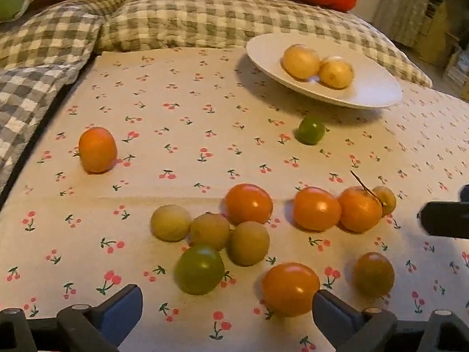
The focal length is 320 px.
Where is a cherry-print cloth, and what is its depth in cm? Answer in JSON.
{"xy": [172, 111], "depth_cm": 32.8}
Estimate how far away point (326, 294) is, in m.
0.13
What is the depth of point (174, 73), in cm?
38.0
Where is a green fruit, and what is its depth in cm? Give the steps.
Pixel: (199, 268)
Opposite edges: (186, 292), (213, 248)
Size in pixels = √((213 - 186)² + (292 - 248)²) = 52 px
Actual size ≈ 3.2 cm
Distance = focal length × actual size / size in pixels = 320 × 3.2 / 52 = 19.7 cm
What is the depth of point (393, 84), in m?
0.36
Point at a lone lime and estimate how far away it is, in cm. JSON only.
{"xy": [309, 129], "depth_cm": 30.3}
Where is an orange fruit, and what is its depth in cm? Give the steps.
Pixel: (291, 288)
Opposite edges: (278, 313), (300, 263)
Size in pixels = √((300 - 278)² + (313 - 263)²) = 55 px
Actual size ≈ 3.4 cm
Distance = focal length × actual size / size in pixels = 320 × 3.4 / 55 = 19.8 cm
